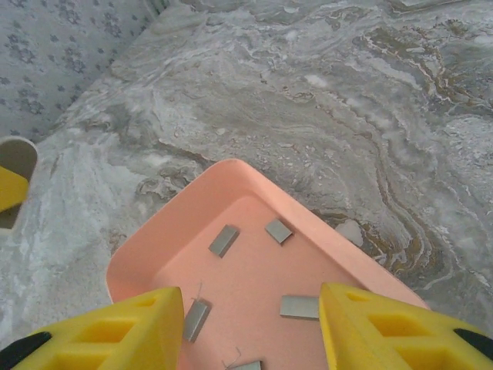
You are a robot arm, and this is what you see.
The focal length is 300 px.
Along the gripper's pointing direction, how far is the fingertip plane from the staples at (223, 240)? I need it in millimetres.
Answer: 127mm
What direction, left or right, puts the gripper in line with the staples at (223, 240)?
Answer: left
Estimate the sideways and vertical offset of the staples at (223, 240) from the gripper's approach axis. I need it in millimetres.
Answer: left by 19mm, down by 68mm
